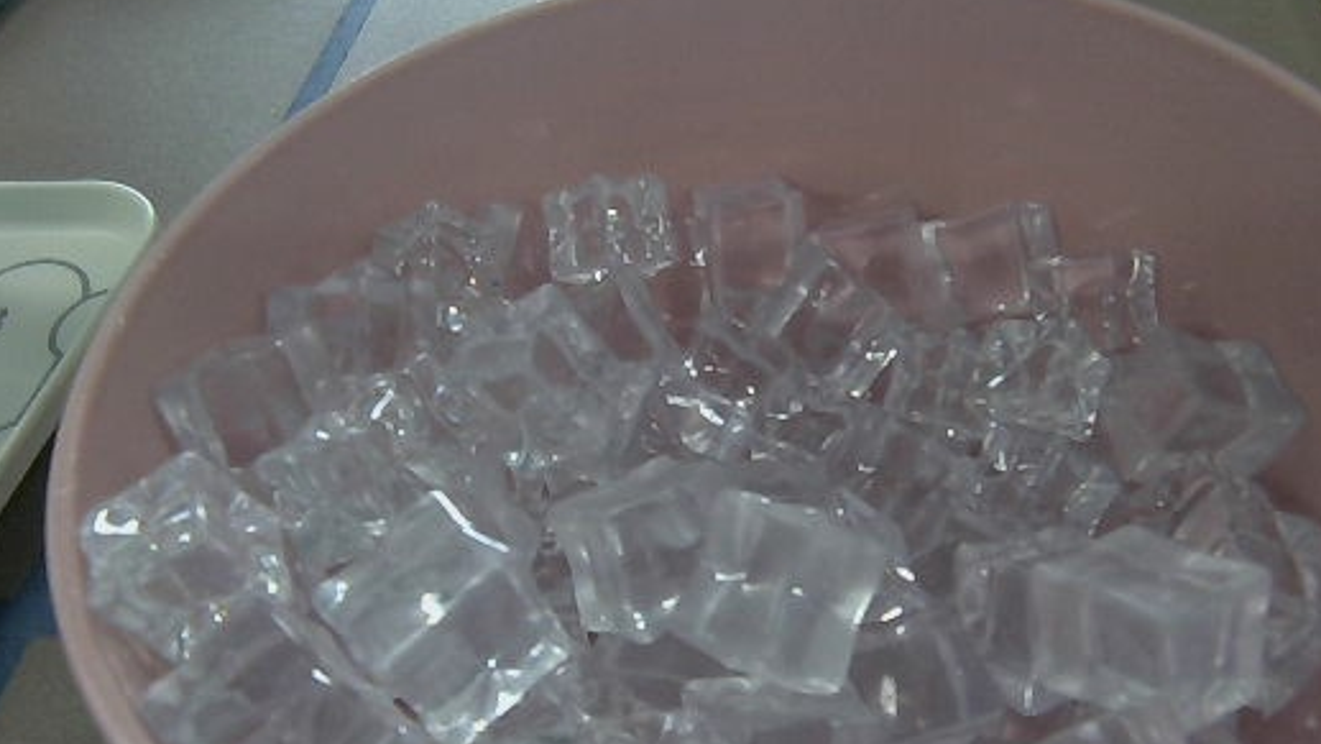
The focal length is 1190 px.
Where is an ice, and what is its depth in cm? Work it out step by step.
Position in the image: (177, 545)
Endpoints: (94, 610), (261, 506)
Size in pixels = sqrt((261 - 94)^2 + (610 - 506)^2) = 197 px
Real size ≈ 2.7 cm
Distance = focal length * real size / size in pixels = 1190 * 2.7 / 197 = 16.3 cm
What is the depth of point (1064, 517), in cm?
20.4
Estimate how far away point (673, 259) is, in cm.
24.2
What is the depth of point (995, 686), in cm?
17.4
